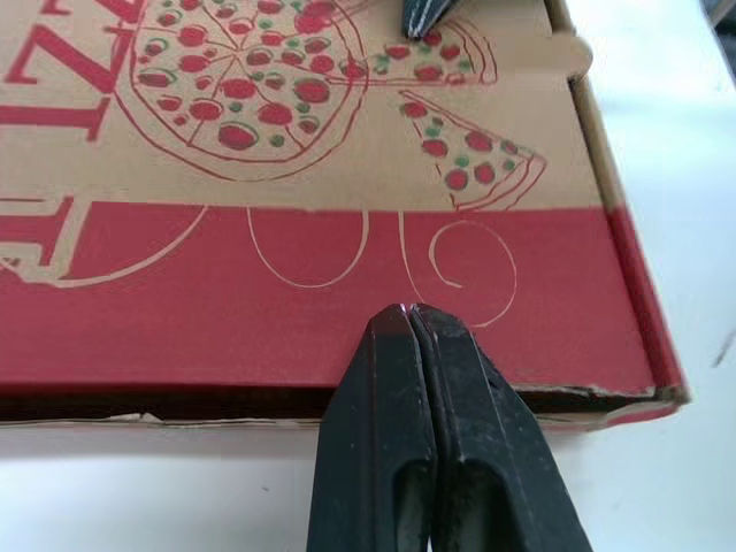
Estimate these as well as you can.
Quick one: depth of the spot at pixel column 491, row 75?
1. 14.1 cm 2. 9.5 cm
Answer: 1.
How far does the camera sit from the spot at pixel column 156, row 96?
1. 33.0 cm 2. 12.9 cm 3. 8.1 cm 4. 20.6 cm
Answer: 2.
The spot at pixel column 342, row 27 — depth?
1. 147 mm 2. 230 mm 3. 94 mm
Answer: 1.
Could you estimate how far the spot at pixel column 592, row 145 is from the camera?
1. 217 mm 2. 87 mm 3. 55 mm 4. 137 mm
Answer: 4.
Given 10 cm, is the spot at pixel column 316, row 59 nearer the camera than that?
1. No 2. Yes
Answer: 1.
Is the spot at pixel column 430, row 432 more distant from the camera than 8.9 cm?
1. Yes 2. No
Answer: 2.
